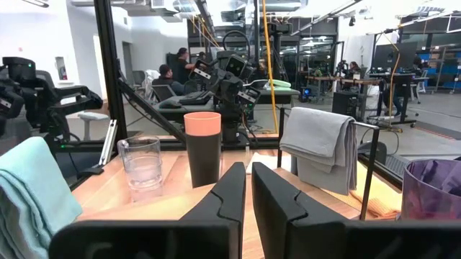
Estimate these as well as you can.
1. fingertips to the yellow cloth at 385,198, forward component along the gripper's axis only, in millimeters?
About 241mm, forward only.
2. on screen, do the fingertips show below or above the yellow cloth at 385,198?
In the frame, the fingertips are above the yellow cloth at 385,198.
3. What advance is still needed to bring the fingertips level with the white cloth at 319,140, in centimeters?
Approx. 24.6cm.
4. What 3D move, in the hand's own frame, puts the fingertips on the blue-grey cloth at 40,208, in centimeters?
In the end effector's own frame, reaching the blue-grey cloth at 40,208 takes a move of 19.7cm to the left, 9.6cm down and 9.1cm forward.
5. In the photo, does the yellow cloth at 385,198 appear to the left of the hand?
Nope.
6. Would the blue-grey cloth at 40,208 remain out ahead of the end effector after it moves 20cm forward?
Nope.
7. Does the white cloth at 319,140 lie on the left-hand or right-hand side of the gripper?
Should be right.
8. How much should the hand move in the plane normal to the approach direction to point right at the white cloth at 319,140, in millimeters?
To center the white cloth at 319,140 on the tool axis, the gripper moves 133mm to the right and 89mm down.
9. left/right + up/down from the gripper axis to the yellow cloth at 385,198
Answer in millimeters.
The in-plane displacement from the gripper axis to the yellow cloth at 385,198 amounts to 261mm to the right and 195mm down.
